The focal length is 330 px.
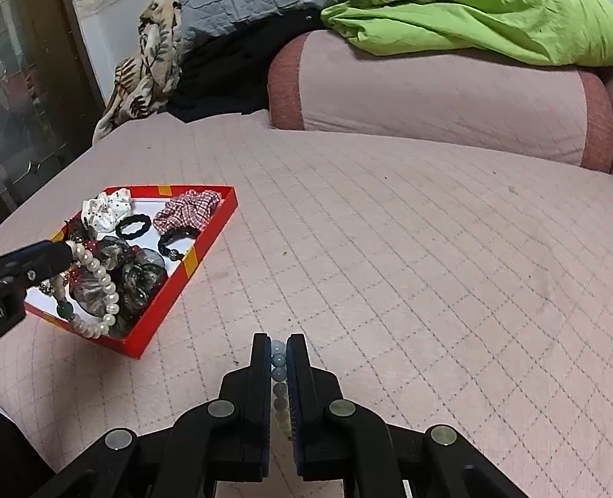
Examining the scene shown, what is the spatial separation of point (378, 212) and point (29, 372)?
472 millimetres

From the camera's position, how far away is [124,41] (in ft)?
3.178

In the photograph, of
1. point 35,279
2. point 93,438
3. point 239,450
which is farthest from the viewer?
point 93,438

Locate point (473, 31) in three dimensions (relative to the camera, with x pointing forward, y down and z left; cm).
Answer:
(46.6, -40.9, -32.8)

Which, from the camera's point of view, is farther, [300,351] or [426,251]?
[426,251]

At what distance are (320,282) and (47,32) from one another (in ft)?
4.457

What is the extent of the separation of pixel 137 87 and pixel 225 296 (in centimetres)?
80.9

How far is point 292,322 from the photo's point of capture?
0.300 meters

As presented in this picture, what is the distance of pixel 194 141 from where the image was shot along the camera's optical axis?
66.2 centimetres

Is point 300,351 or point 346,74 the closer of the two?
point 300,351

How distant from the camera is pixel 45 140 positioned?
900 millimetres

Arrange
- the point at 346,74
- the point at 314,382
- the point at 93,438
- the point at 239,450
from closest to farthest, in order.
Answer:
the point at 239,450
the point at 314,382
the point at 93,438
the point at 346,74

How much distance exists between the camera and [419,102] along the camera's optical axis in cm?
57.5

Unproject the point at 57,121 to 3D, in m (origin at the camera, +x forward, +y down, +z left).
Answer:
(0.928, -0.503, 0.936)

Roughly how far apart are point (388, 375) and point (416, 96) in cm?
53.3

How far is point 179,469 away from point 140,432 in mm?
221

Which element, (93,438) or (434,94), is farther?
(434,94)

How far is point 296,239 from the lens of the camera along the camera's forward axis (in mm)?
390

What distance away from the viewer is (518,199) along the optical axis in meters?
0.409

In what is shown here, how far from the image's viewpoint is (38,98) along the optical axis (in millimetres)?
822

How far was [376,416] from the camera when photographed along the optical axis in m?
0.074

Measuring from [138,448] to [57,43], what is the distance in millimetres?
1442

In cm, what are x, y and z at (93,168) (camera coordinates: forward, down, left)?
(66.6, -20.2, 51.4)
